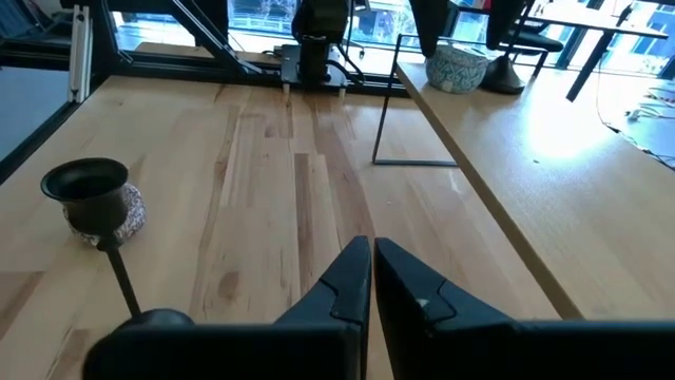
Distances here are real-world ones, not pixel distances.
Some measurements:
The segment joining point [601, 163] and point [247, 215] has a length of 35.3 cm.
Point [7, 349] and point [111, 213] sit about 19.7 cm from each other.
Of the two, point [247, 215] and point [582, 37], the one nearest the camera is point [247, 215].
